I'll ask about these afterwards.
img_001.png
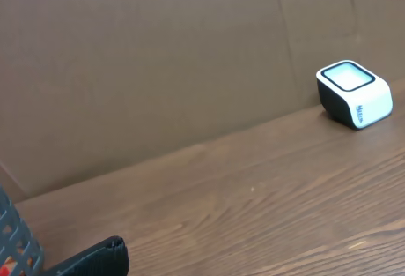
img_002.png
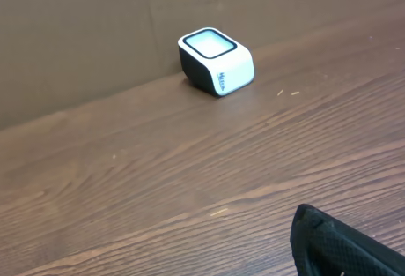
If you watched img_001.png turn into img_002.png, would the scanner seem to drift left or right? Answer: left
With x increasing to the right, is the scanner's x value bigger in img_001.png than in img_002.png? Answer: yes
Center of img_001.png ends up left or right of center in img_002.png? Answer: left
